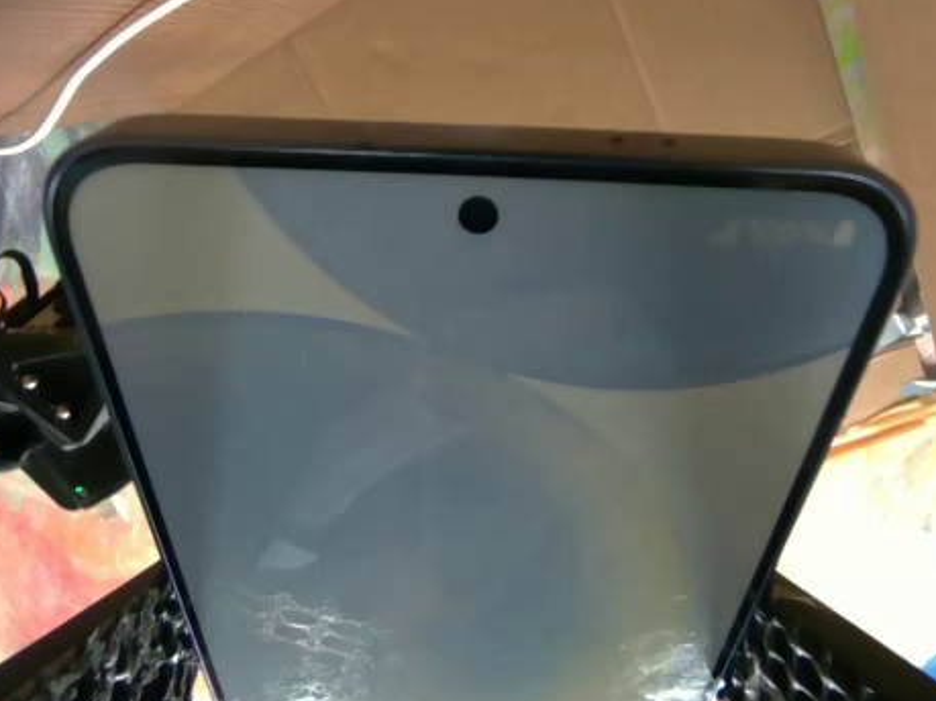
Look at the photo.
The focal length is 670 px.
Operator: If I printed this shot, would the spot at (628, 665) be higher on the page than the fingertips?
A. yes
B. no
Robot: B.
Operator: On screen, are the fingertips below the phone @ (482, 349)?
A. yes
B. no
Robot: A.
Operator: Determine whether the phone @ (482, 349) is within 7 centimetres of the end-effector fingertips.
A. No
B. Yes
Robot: B.
